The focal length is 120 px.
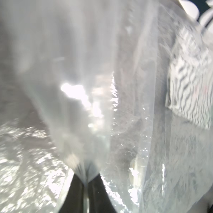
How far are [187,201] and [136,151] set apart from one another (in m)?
0.302

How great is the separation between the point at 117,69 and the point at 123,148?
0.124m

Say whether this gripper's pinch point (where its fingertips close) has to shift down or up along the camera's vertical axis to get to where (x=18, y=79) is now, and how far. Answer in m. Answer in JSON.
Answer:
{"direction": "up", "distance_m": 0.076}

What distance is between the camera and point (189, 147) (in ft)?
1.323

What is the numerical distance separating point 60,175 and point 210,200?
0.644m

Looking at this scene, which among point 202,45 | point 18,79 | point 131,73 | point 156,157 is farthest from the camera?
point 202,45

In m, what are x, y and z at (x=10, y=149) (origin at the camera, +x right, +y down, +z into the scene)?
(-0.098, 0.042, 0.105)

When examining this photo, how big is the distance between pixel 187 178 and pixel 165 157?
0.486 ft

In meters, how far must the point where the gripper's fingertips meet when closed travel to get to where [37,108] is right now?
0.081

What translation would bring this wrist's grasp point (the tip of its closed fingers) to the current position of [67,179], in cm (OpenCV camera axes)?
(-3.2, 4.2, 5.8)

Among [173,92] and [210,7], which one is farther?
[210,7]

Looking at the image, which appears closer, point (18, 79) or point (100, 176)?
point (100, 176)

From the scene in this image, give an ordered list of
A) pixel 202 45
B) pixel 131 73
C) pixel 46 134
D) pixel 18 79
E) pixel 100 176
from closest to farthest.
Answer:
1. pixel 100 176
2. pixel 18 79
3. pixel 46 134
4. pixel 131 73
5. pixel 202 45

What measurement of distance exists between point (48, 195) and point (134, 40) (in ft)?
0.834

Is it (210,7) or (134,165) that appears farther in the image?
(210,7)

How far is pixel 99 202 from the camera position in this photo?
0.063 meters

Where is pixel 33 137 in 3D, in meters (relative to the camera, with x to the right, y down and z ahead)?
(-0.082, 0.032, 0.120)

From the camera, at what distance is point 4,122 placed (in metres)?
0.101

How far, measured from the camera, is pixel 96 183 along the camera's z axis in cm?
7.5

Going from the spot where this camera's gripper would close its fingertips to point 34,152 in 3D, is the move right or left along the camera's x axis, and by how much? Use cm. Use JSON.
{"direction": "left", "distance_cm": 6.2}

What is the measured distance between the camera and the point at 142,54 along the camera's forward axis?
23.8 centimetres

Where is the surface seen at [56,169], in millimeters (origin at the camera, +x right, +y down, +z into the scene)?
(-63, 74, 141)

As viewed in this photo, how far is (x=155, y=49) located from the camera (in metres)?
0.265

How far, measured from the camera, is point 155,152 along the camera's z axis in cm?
28.5

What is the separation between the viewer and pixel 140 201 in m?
0.254

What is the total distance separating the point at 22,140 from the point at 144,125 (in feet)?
0.696

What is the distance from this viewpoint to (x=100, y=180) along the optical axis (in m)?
0.079
